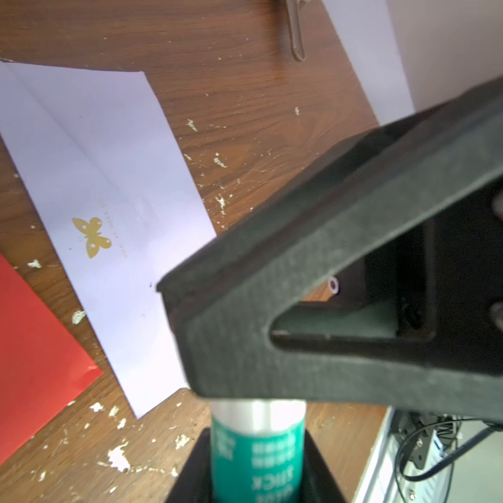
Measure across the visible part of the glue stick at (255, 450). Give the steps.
Physical span ≈ 2.0 cm
Edges: (210, 450), (303, 451)
Span in the image = √((303 − 210)² + (451 − 450)²) = 93 px
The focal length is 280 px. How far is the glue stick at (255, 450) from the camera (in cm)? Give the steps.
Distance = focal length × physical span / span in the image = 280 × 2.0 / 93 = 6.0 cm
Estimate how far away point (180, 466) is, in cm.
18.7
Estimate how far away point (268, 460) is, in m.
0.058
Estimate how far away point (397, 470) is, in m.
0.329
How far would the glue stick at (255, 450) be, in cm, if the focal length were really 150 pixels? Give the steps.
Distance = focal length × physical span / span in the image = 150 × 2.0 / 93 = 3.2 cm
